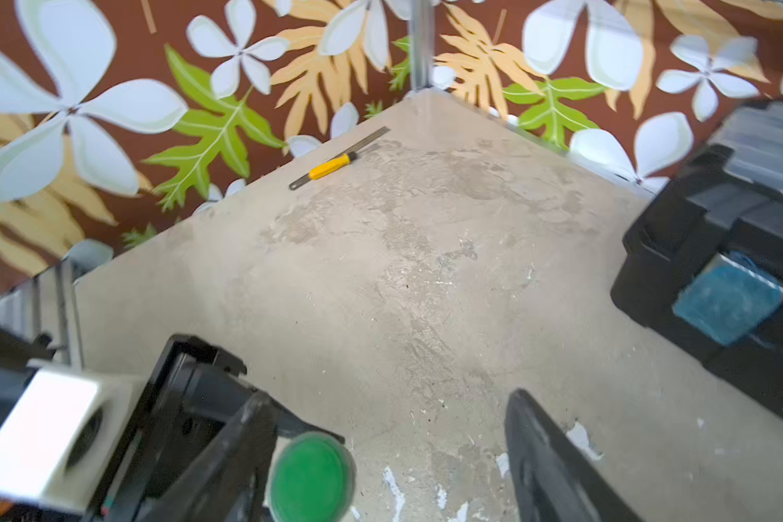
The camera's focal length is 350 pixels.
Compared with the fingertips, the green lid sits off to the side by 3 cm to the left.
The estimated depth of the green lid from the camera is 14 cm.
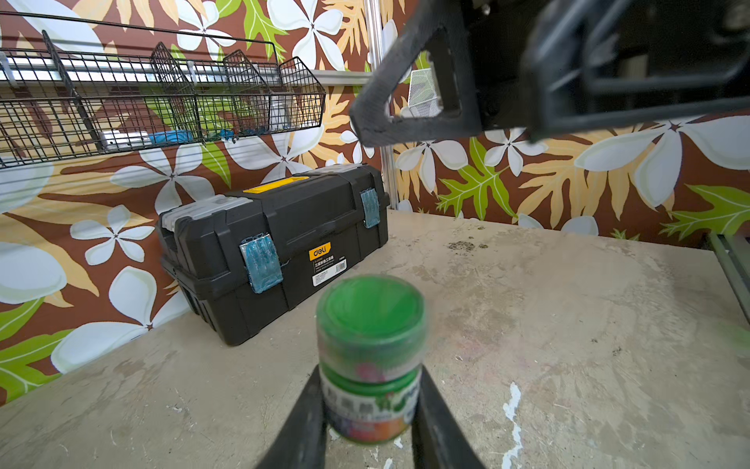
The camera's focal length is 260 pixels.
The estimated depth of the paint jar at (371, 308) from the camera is 7 cm.
